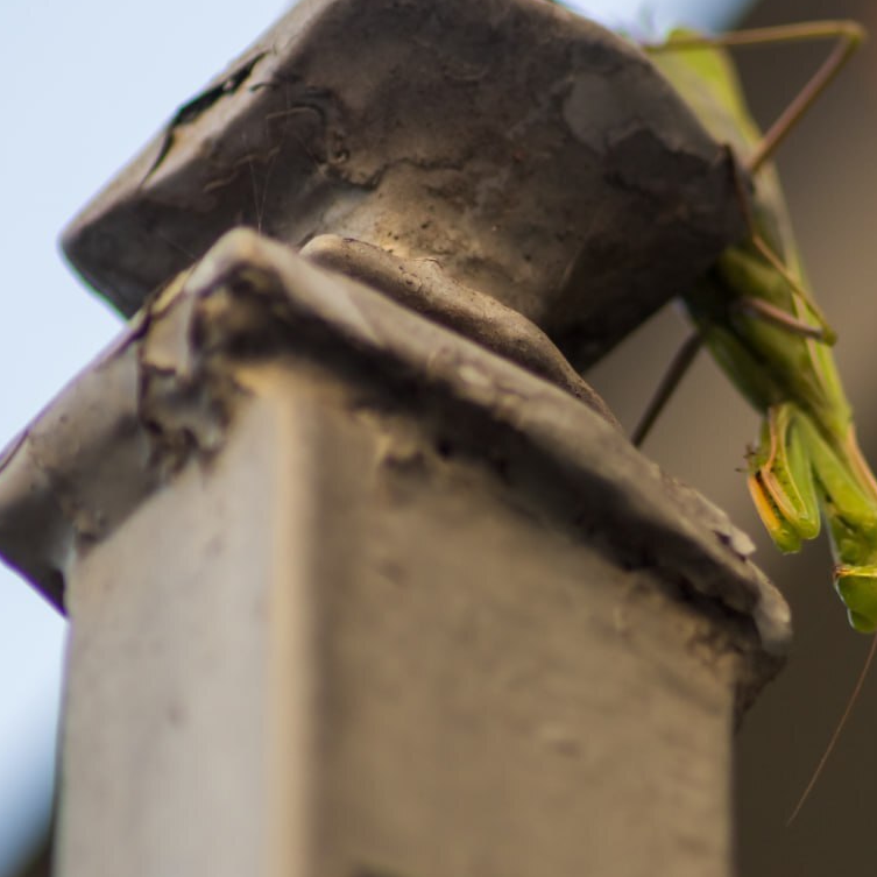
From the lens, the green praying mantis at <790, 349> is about 22.7cm away.
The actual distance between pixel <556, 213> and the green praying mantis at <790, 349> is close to 3.9cm.
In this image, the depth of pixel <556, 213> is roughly 19.6cm.
